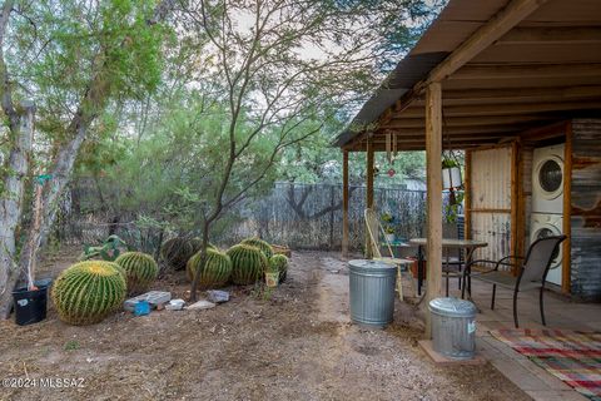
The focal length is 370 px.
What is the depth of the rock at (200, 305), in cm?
379.0
